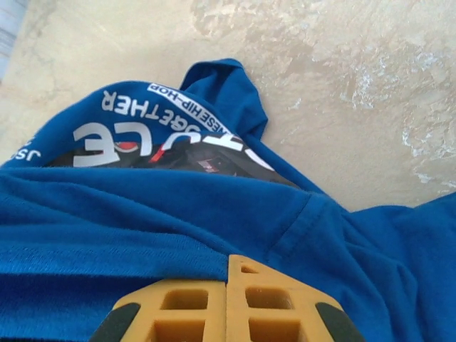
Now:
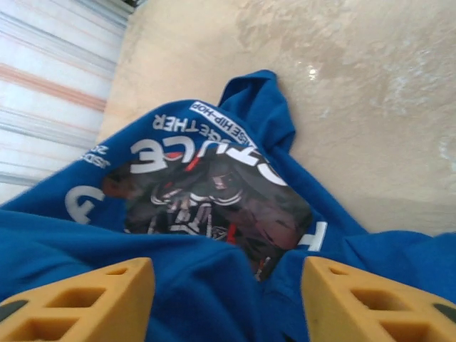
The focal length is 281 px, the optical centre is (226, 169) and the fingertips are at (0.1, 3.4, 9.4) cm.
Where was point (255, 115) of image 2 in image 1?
[224, 102]
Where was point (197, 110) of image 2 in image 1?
[159, 91]
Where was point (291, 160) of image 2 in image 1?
[265, 148]
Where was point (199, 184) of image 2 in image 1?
[180, 168]
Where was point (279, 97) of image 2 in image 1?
[250, 86]
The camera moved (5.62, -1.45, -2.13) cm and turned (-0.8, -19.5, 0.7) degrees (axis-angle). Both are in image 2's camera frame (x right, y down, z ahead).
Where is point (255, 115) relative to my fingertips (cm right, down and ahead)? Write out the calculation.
Same point in image 1: (224, 102)
Lens distortion: small
With the camera's turn undone = (224, 102) rotated by (0.8, 19.5, -0.7) degrees = (323, 93)
Disparity in x = 323 - 255 = 68 px
Pixels from centre = 323 - 226 = 97 px
Depth = (focal length * move right - pixels from centre * move ahead) / disparity = (281 * 5.62 - 97 * (-2.13)) / 68 = (1579.22 - (-206.61)) / 68 = 1785.83 / 68 = 26.3 cm
Right of the camera = (x - centre x) * depth / focal length = (255 - 226) * 26.3 / 281 = 2.7 cm
Down from the camera = (y - centre y) * depth / focal length = (115 - 169) * 26.3 / 281 = -5.1 cm
Offset = (right, down, depth) - fingertips = (2.7, -5.1, 26.3) - (0.1, 3.4, 9.4) = (2.6, -8.5, 16.9) cm
Between the fingers? no
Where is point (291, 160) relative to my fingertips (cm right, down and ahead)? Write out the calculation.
Same point in image 1: (265, 148)
Lens distortion: small
With the camera's turn undone = (265, 148) rotated by (0.8, 19.5, -0.7) degrees = (371, 140)
Disparity in x = 371 - 291 = 80 px
Pixels from centre = 371 - 226 = 145 px
Depth = (focal length * move right - pixels from centre * move ahead) / disparity = (281 * 5.62 - 145 * (-2.13)) / 80 = (1579.22 - (-308.85)) / 80 = 1888.07 / 80 = 23.6 cm
Right of the camera = (x - centre x) * depth / focal length = (291 - 226) * 23.6 / 281 = 5.5 cm
Down from the camera = (y - centre y) * depth / focal length = (160 - 169) * 23.6 / 281 = -0.8 cm
Offset = (right, down, depth) - fingertips = (5.5, -0.8, 23.6) - (0.1, 3.4, 9.4) = (5.4, -4.2, 14.2) cm
Between the fingers? no
